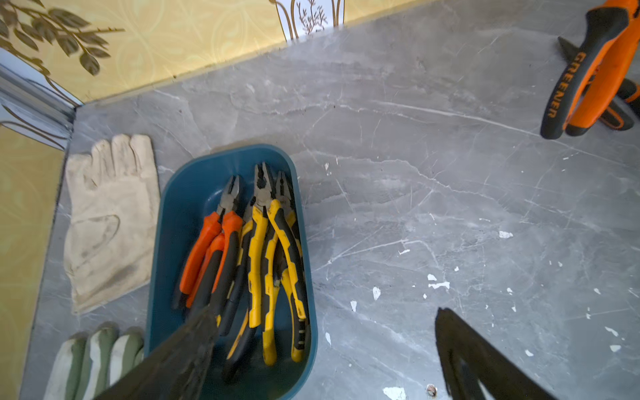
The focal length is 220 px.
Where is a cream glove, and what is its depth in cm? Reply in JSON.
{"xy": [112, 178], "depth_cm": 35.0}
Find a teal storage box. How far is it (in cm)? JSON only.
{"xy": [190, 200], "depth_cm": 29.6}
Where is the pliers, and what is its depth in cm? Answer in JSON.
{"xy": [216, 245], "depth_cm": 26.3}
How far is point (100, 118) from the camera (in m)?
0.413
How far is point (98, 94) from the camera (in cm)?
44.4
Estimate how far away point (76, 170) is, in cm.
36.0
